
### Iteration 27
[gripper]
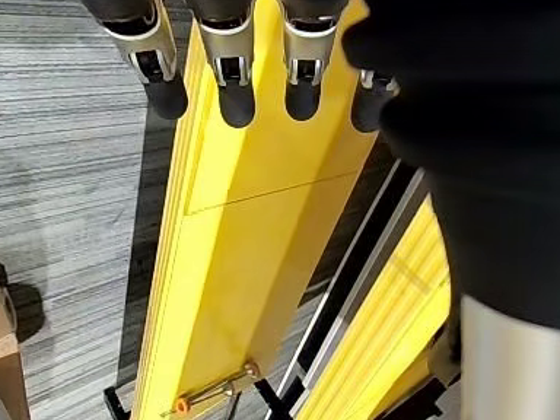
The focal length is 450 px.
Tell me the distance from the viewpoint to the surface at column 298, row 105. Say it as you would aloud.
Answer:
eighteen centimetres
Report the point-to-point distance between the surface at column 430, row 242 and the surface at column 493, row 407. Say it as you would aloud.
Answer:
thirty-three centimetres

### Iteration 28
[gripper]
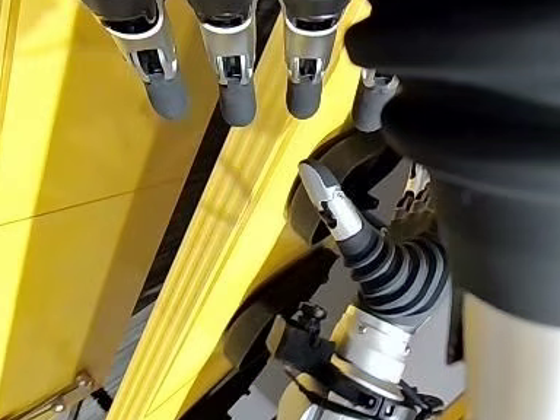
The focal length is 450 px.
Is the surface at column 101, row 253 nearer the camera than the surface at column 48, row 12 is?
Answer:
no
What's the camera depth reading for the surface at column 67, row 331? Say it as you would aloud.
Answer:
one hundred thirteen centimetres
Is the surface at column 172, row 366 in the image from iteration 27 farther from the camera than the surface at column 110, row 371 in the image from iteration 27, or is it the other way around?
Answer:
the surface at column 110, row 371 in the image from iteration 27
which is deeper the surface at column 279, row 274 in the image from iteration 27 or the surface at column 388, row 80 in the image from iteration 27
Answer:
the surface at column 279, row 274 in the image from iteration 27
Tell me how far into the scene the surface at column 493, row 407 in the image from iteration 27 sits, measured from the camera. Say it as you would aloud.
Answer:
eight centimetres
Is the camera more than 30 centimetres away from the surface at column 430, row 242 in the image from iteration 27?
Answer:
yes
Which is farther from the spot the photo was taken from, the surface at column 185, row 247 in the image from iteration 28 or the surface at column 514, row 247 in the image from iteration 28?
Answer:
the surface at column 185, row 247 in the image from iteration 28
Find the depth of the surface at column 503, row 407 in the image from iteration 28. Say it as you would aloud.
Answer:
eight centimetres
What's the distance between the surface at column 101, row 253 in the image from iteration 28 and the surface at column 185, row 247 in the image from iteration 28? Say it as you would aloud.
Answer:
sixty-five centimetres
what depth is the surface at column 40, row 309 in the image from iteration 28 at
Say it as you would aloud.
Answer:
ninety-six centimetres
